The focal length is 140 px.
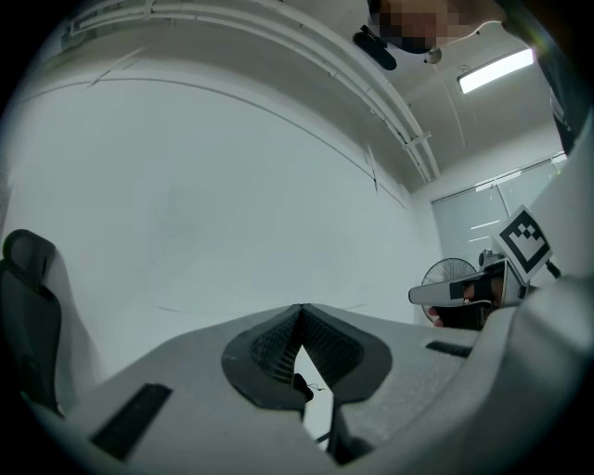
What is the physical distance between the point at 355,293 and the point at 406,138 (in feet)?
5.821

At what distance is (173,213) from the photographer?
0.390m

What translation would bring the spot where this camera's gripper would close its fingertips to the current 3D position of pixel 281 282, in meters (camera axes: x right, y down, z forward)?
(-0.074, 0.142, 0.443)

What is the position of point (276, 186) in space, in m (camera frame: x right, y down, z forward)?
(-0.101, -0.223, 0.629)

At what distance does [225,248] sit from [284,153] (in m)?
0.569

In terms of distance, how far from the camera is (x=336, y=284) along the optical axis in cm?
69.6

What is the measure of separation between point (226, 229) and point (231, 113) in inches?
25.36

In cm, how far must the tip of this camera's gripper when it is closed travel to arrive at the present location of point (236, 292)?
44.3

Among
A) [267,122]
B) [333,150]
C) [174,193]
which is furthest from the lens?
[333,150]

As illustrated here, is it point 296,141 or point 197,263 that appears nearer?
point 197,263

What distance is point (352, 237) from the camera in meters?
0.833

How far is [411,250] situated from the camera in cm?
141.0

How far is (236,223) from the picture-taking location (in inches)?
19.95

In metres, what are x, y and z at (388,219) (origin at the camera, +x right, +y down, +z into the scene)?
(0.850, -0.144, 1.181)

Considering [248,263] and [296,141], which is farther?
[296,141]

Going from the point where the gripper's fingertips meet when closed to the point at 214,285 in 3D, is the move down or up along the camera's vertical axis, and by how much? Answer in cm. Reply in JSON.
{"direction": "down", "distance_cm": 12.1}

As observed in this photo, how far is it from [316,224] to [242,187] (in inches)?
15.21

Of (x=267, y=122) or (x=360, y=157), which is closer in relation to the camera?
(x=267, y=122)

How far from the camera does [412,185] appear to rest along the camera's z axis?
1.925 meters

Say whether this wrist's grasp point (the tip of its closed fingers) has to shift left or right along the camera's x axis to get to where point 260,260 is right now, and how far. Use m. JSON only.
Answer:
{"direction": "left", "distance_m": 0.153}

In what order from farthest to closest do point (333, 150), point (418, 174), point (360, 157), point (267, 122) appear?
point (418, 174)
point (360, 157)
point (333, 150)
point (267, 122)

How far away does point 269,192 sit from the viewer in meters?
0.606

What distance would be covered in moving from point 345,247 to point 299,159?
0.573m

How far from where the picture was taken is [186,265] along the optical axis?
0.389m

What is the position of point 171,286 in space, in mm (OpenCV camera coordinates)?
(-411, 168, 349)

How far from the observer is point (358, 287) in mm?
779

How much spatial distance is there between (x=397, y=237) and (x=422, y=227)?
100.6 cm
